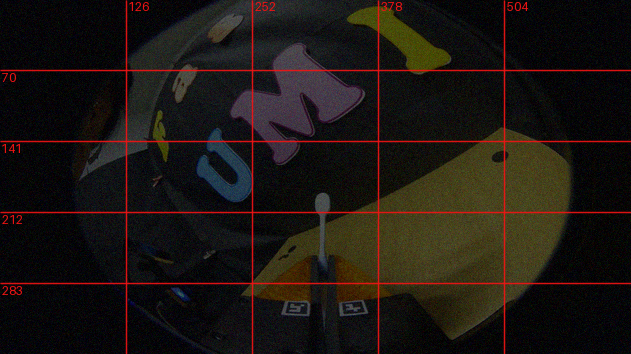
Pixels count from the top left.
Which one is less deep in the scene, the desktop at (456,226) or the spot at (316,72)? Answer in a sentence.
Between the desktop at (456,226) and the spot at (316,72), the one more in the foreground is the desktop at (456,226).
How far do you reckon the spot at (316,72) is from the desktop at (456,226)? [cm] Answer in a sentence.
The real-world distance between the spot at (316,72) and the desktop at (456,226) is approximately 51.8 centimetres.
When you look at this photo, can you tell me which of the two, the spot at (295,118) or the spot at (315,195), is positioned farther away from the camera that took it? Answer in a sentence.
Comparing the spot at (315,195) and the spot at (295,118), the more distant object is the spot at (315,195).
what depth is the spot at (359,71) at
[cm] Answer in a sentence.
From the viewpoint of this photo, the spot at (359,71) is 34.3 centimetres away.
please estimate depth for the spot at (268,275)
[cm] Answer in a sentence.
Looking through the camera, the spot at (268,275) is about 58.1 centimetres away.
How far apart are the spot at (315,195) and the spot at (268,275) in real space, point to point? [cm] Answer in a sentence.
Measured point to point, the spot at (315,195) and the spot at (268,275) are 44.4 centimetres apart.
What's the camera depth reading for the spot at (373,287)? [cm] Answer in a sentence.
The distance between the lens and the spot at (373,287) is 7.8 centimetres.
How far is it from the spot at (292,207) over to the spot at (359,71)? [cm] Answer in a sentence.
Taking depth into account, the spot at (292,207) and the spot at (359,71) are 60.0 centimetres apart.
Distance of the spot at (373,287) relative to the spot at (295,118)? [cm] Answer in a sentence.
The 3D distance between the spot at (295,118) and the spot at (373,287) comes to 47.8 centimetres.
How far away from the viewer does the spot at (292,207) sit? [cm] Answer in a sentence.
The camera sees the spot at (292,207) at a depth of 67.8 centimetres.
